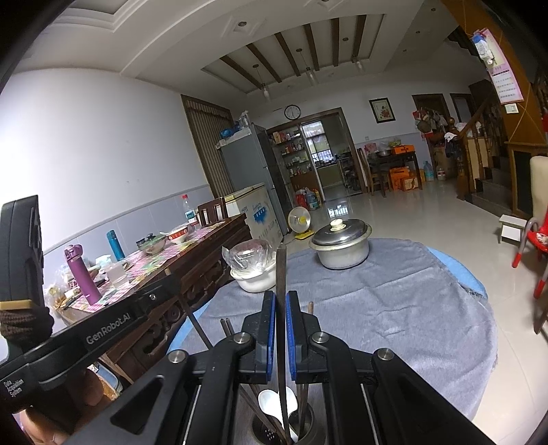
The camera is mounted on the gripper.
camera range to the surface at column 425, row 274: 463 mm.
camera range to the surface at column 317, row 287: 611 mm.
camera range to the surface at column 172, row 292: 155 mm.
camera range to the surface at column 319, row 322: 466 mm.
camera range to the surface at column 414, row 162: 3200 mm.
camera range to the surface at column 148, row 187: 1662 mm.
